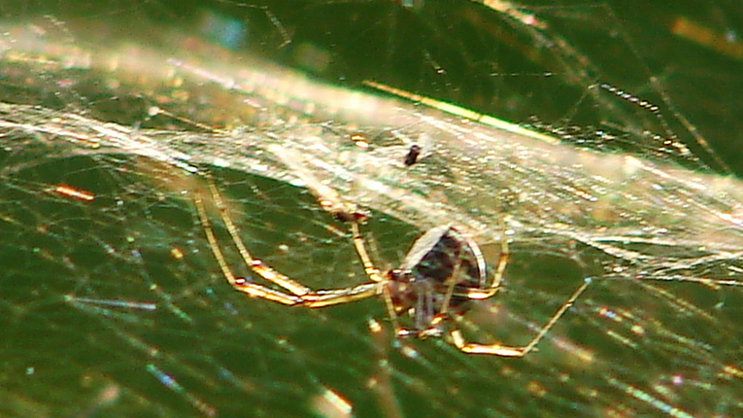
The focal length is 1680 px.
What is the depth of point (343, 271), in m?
0.084
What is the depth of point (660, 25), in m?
0.093
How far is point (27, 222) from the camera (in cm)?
7.8
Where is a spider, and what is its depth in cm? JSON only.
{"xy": [400, 287], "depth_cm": 7.8}
